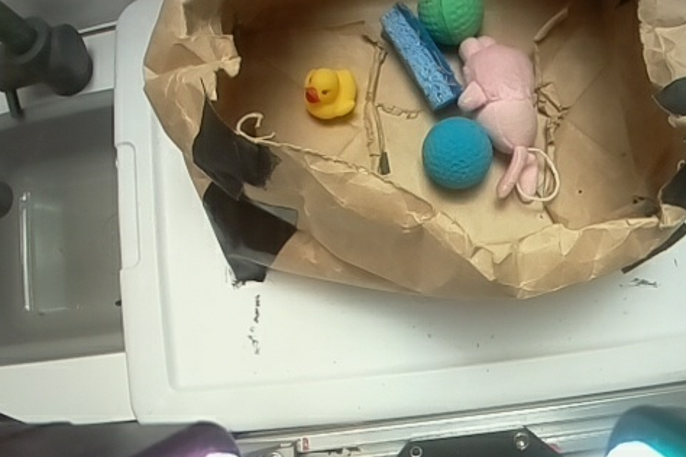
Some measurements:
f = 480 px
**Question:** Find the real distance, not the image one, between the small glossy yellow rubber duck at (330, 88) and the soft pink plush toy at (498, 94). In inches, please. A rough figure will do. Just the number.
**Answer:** 4

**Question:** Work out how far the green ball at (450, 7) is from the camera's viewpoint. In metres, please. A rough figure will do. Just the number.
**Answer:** 0.25

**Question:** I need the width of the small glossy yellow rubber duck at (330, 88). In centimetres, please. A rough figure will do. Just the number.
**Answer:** 3

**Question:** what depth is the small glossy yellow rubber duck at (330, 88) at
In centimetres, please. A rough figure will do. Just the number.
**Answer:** 26

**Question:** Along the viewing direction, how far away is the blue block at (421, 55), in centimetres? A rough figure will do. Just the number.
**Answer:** 26

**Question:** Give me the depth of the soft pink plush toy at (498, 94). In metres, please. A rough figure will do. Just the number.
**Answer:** 0.24

